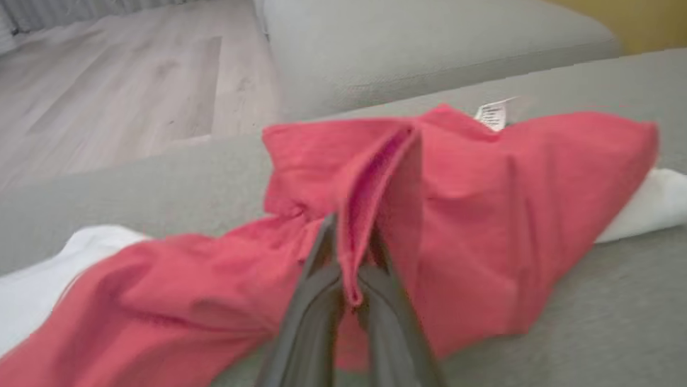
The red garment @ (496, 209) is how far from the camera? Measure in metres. 0.142 m
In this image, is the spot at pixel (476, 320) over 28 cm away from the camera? no
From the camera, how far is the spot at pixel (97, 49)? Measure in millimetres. 2116 mm
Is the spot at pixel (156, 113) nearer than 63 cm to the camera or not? no
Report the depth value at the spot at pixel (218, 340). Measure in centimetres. 14.6 cm
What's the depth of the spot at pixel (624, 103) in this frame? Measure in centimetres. 28.8 cm
